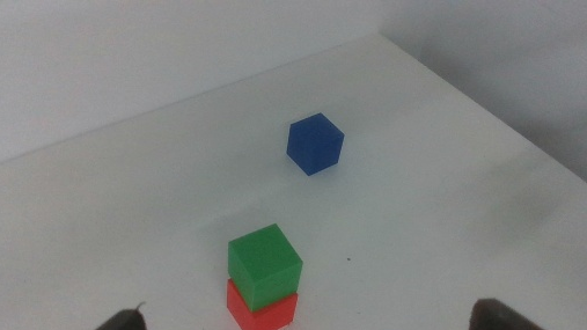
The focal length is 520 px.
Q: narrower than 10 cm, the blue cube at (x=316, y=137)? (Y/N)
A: Y
